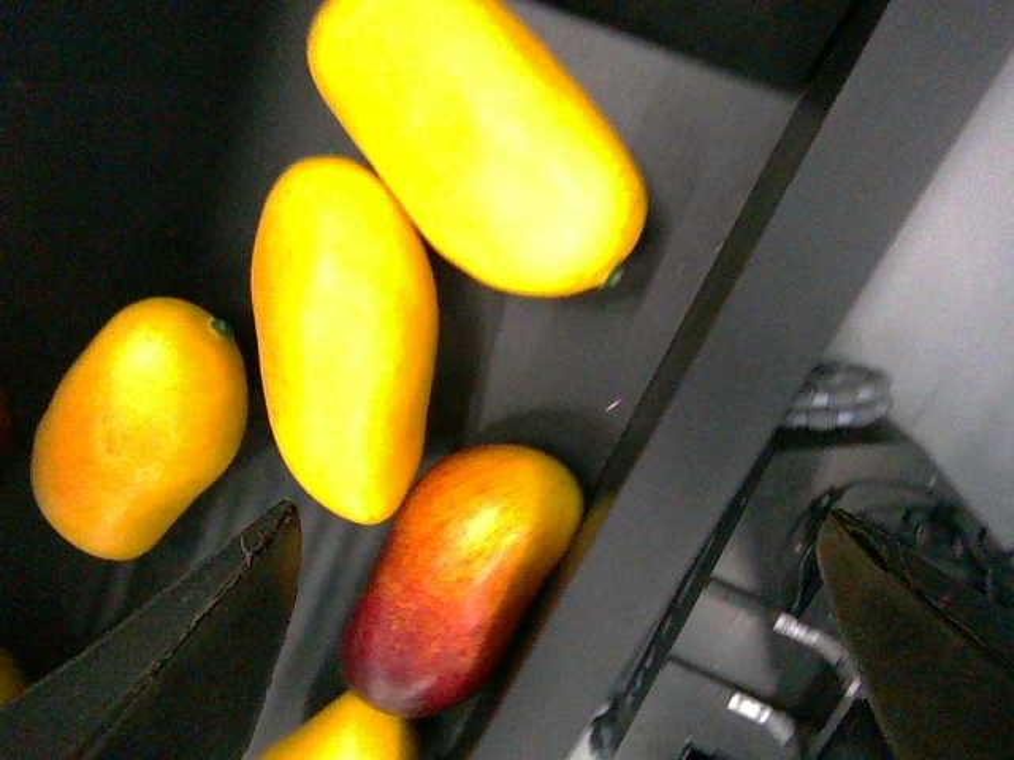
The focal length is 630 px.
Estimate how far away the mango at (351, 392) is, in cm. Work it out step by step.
Physical size ≈ 12.0 cm
Endpoints: (332, 157), (363, 523)
Size in the image = √((363 - 332)² + (523 - 157)²) = 367 px
Depth = focal length × physical size / size in the image = 630 × 12.0 / 367 = 20.6 cm
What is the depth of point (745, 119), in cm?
20.6
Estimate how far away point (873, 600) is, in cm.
8.5
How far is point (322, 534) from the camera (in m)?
0.267
